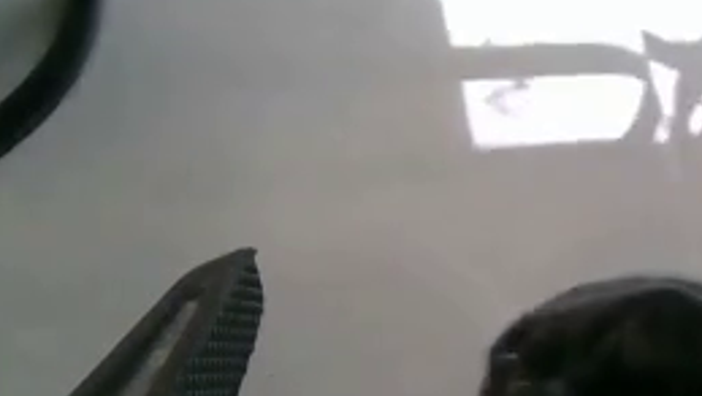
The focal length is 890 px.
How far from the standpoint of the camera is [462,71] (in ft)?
2.821

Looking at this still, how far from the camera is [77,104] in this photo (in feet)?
2.709

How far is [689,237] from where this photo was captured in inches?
32.21

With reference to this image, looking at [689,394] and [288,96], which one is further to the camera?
[288,96]

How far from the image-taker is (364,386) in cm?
75.2

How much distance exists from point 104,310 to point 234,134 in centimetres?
18.8

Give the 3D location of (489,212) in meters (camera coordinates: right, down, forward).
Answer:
(0.128, 0.013, 0.813)

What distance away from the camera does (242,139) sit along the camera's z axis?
82.2cm

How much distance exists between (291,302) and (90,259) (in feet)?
0.542

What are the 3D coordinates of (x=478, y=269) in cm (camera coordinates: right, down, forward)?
(11.5, 6.4, 79.4)

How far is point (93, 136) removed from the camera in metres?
0.816

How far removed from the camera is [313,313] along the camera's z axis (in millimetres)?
772

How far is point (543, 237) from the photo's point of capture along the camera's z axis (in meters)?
0.808

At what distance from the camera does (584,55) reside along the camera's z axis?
875mm

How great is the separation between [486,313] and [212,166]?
0.271 m

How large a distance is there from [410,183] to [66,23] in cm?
32.3

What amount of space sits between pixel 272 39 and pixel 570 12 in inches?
11.57

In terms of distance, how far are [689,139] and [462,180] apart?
0.790 feet

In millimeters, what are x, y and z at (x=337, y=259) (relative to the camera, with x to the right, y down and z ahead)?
(-10, 54, 790)

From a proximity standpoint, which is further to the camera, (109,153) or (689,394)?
(109,153)
